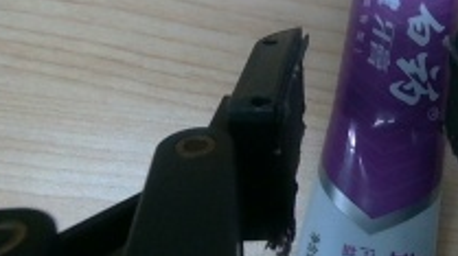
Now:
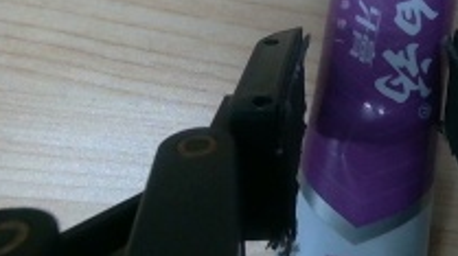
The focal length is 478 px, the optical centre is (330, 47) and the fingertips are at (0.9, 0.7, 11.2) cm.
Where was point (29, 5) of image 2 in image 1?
[77, 21]
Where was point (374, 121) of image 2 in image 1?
[389, 122]
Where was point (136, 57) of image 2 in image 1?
[173, 69]
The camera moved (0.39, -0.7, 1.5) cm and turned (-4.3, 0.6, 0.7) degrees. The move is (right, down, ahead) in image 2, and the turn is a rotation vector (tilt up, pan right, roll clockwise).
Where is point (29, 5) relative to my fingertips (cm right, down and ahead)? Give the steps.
Same point in image 1: (77, 21)
Lens distortion: small
Corrected for the turn = (77, 21) rotated by (4.3, -0.6, -0.7) degrees = (68, -12)
Disparity in x = 68 − 29 = 39 px
Pixels from centre = 68 − 330 = -262 px
Depth = (focal length × move right − pixels from centre × move ahead) ÷ disparity = (478 × 0.39 − (-262) × 1.5) ÷ 39 = (186.42 − (-393)) ÷ 39 = 579.42 ÷ 39 = 14.9 cm
Right of the camera = (x − centre x) × depth ÷ focal length = (29 − 330) × 14.9 ÷ 478 = -9.4 cm
Down from the camera = (y − centre y) × depth ÷ focal length = (5 − 47) × 14.9 ÷ 478 = -1.3 cm
From the fingertips = (right, down, depth) − fingertips = (-9.4, -1.3, 14.9) − (0.9, 0.7, 11.2) = (-10.3, -2.0, 3.7) cm
Between the fingers? no
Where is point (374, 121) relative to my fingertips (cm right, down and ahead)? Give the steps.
Same point in image 1: (389, 122)
Lens distortion: small
Corrected for the turn = (389, 122) rotated by (4.3, -0.6, -0.7) degrees = (384, 85)
Disparity in y = 85 − 121 = -36 px
Pixels from centre = 85 − 47 = 38 px
Depth = (focal length × move down − pixels from centre × move ahead) ÷ disparity = (478 × (-0.7) − 38 × 1.5) ÷ (-36) = (-334.6 − 57) ÷ (-36) = -391.6 ÷ (-36) = 10.9 cm
Right of the camera = (x − centre x) × depth ÷ focal length = (374 − 330) × 10.9 ÷ 478 = 1.0 cm
Down from the camera = (y − centre y) × depth ÷ focal length = (121 − 47) × 10.9 ÷ 478 = 1.7 cm
From the fingertips = (right, down, depth) − fingertips = (1.0, 1.7, 10.9) − (0.9, 0.7, 11.2) = (0.1, 1.0, -0.3) cm
Between the fingers? yes
